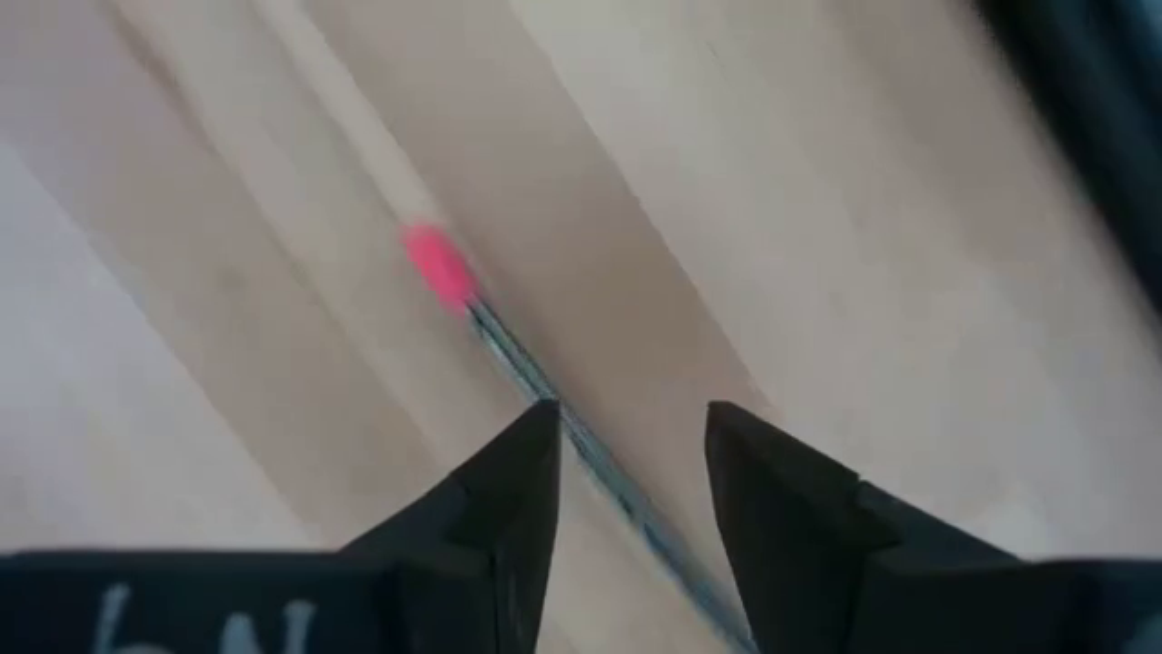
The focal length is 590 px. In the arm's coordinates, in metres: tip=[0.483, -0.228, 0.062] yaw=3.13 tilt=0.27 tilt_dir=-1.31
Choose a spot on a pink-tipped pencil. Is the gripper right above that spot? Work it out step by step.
Pink-tipped pencil: pixel (433, 253)
Going straight down, the gripper lands at: (632, 368)
Gap right in the image ≈ -0.058 m
Gap up in the image ≈ 0.033 m
Image right, in the arm's axes = (cos(yaw), sin(yaw)) = (cos(3.13), sin(3.13)) = (-1.000, 0.012)
Image up, in the arm's axes = (-sin(yaw), cos(yaw)) = (-0.012, -1.000)
Move = gap right × image right + gap up × image up = -0.058 × (-1.000, 0.012) + 0.033 × (-0.012, -1.000) = (0.058, -0.034) m
New position = tip + move = (0.483, -0.228) + (0.058, -0.034) = (0.541, -0.262) m
Length of the move = √(0.058² + (-0.034)²) = 0.067 m
Lined up (within 0.02 m)? 0.067 ≥ 0.02, so no
